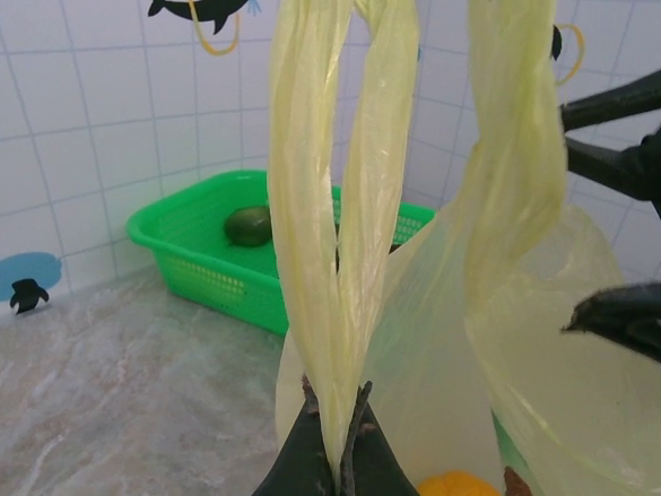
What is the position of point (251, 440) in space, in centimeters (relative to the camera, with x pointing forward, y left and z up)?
(38.5, 6.9, -16.9)

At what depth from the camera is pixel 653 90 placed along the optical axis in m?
0.146

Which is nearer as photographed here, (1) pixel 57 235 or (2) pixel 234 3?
(1) pixel 57 235

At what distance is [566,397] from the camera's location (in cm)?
16.9

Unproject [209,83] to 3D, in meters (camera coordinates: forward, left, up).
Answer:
(0.610, 0.166, 0.227)

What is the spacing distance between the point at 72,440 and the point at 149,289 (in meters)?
0.226

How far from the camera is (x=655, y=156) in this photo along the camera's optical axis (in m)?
0.173

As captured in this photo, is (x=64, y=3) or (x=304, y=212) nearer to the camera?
(x=304, y=212)

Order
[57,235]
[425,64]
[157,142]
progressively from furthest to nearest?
1. [425,64]
2. [157,142]
3. [57,235]

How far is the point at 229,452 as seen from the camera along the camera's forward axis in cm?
37.3

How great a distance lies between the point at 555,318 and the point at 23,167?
552 millimetres

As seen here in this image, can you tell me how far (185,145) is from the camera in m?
0.620

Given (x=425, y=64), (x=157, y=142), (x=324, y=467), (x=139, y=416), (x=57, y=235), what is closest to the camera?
(x=324, y=467)

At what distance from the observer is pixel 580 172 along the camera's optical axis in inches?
6.93

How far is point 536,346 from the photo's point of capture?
0.546 ft

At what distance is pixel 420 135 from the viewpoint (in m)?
0.832

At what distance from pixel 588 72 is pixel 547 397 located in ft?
1.964

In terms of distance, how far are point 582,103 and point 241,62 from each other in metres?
0.567

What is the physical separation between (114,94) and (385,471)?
1.913ft

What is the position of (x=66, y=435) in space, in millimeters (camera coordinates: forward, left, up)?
(377, 230, -163)

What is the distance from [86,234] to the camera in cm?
56.9

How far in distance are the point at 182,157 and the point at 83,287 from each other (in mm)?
222
